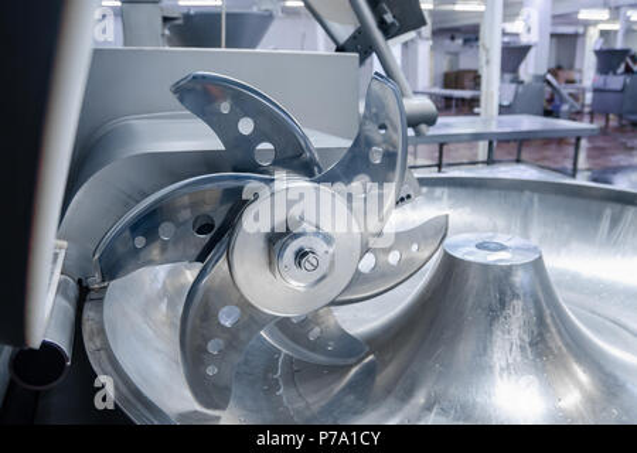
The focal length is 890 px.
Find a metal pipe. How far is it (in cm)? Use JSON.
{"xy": [51, 346], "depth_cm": 144.2}
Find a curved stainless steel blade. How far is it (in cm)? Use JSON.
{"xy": [217, 330], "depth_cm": 157.4}
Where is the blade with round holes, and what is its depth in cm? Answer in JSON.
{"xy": [174, 224], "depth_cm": 151.6}
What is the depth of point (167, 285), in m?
2.07
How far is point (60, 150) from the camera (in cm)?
111.7
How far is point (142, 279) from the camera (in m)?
1.97
